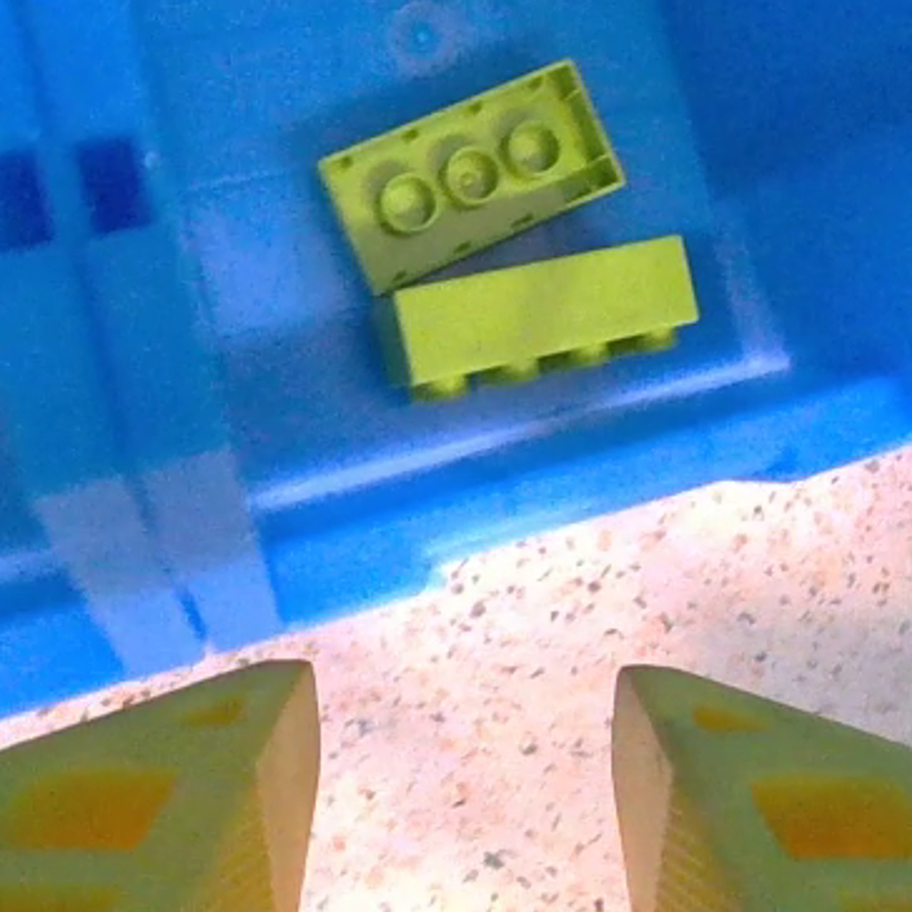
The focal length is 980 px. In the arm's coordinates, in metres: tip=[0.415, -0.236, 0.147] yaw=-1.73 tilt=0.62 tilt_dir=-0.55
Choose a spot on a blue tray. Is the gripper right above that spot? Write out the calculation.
Blue tray: at (602, 474)
Spot straight below the gripper: (348, 601)
Gap right in the picture ≈ 0.047 m
Gap up in the picture ≈ 0.022 m
Picture right, in the arm's axes = (cos(yaw), sin(yaw)) = (cos(-1.73), sin(-1.73)) = (-0.159, -0.987)
Picture up, in the arm's axes = (-sin(yaw), cos(yaw)) = (0.987, -0.159)
Move = gap right × picture right + gap up × picture up = 0.047 × (-0.159, -0.987) + 0.022 × (0.987, -0.159) = (0.014, -0.050) m
New position = tip + move = (0.415, -0.236) + (0.014, -0.050) = (0.429, -0.286) m
Length of the move = √(0.014² + (-0.050)²) = 0.052 m
Lined up (within 0.02 m)? 0.052 ≥ 0.02, so no
